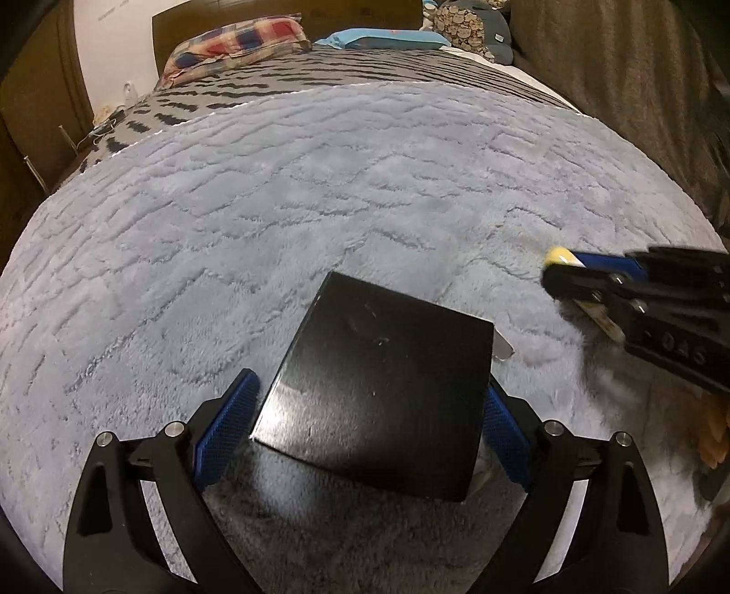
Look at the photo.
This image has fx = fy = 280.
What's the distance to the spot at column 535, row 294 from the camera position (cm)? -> around 13.2 cm
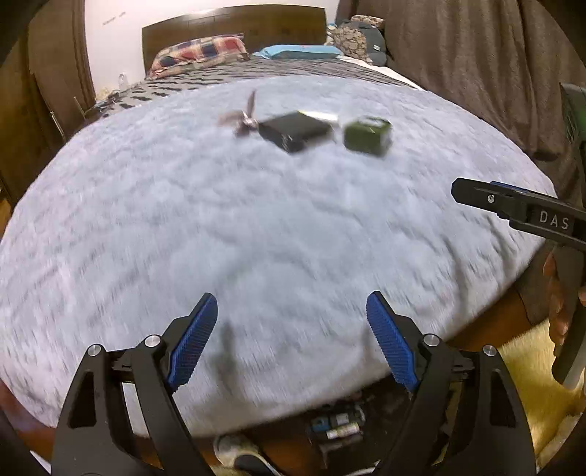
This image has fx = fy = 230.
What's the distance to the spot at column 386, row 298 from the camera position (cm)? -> around 14.3 cm
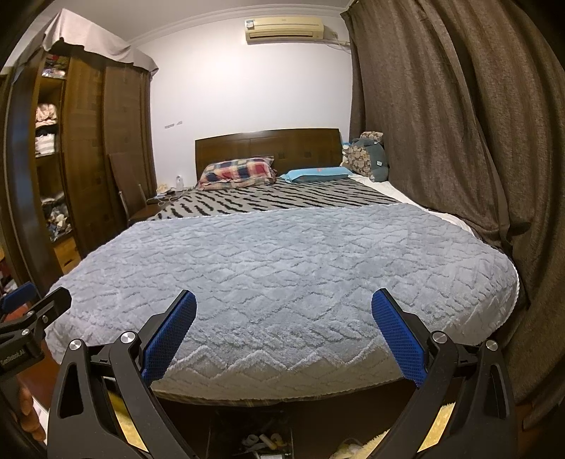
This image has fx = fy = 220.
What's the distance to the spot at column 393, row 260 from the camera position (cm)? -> around 49.5 cm
